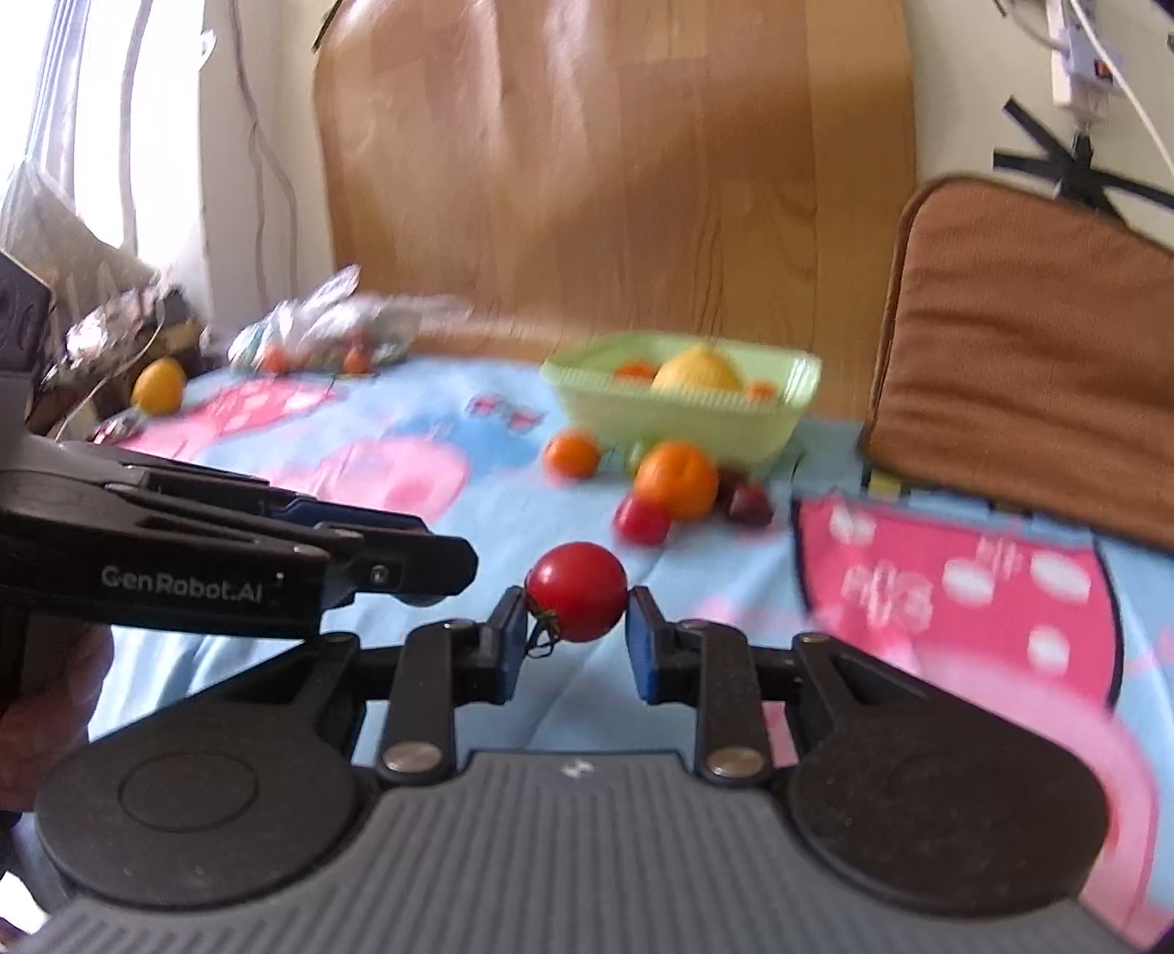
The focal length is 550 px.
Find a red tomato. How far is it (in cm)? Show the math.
Pixel: (578, 591)
Endpoints: (551, 549), (607, 633)
Span in pixels = √((607 - 551)² + (633 - 549)²) = 101 px
True span ≈ 2.6 cm
Depth = focal length × true span / span in pixels = 550 × 2.6 / 101 = 14.2 cm
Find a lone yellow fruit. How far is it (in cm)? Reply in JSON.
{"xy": [158, 386], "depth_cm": 44.9}
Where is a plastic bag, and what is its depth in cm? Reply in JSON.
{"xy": [323, 335], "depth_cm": 55.1}
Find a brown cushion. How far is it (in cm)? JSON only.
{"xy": [1028, 353], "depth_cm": 32.7}
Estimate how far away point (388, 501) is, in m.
0.30
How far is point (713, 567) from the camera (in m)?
0.23
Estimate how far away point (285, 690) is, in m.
0.07
